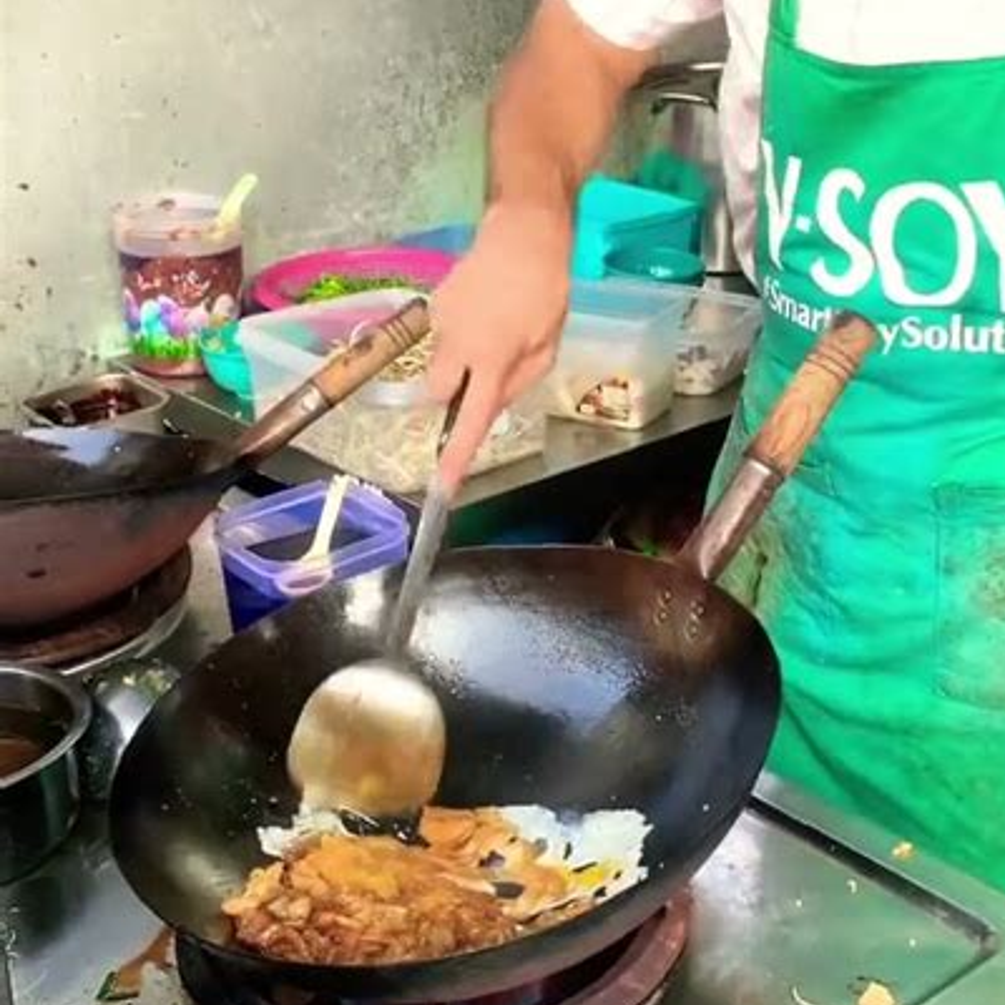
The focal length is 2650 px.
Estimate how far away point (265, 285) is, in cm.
237.8
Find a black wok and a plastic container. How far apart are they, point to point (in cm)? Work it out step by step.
Black wok: at (511, 709), depth ≈ 161.6 cm
Plastic container: at (378, 408), depth ≈ 211.0 cm
Difference across the image ≈ 22.6 cm
Depth difference = 211.0 − 161.6 = 49.4 cm
Straight-line distance = √(difference across the image² + depth difference²) = √(22.6² + 49.4²) = 54.3 cm
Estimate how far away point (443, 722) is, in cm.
157.9
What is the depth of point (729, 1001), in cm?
142.4
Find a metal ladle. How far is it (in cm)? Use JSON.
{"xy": [383, 704], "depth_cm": 155.5}
